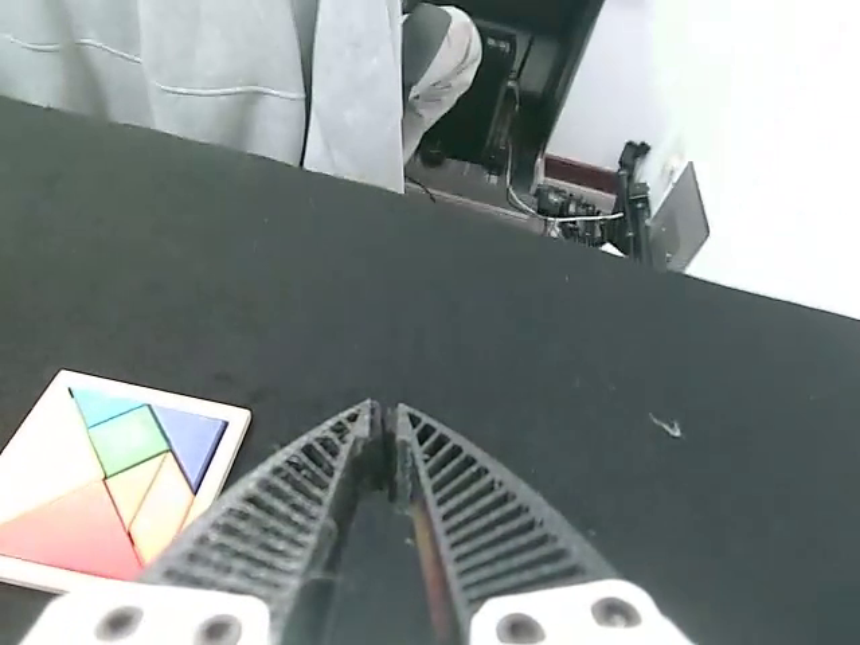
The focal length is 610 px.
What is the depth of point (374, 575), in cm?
32.8
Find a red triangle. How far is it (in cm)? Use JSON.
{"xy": [75, 534], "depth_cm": 31.7}
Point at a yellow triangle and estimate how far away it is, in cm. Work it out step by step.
Location: (129, 487)
Edges: (116, 475), (147, 491)
Span in the image = sqrt((147 - 116)**2 + (491 - 475)**2) = 35 px
Real span ~ 2.0 cm
Depth = focal length * real span / span in the image = 610 * 2.0 / 35 = 34.9 cm
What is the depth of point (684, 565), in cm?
35.8
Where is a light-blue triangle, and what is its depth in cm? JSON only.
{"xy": [97, 406], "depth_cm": 36.5}
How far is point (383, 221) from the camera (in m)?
0.505
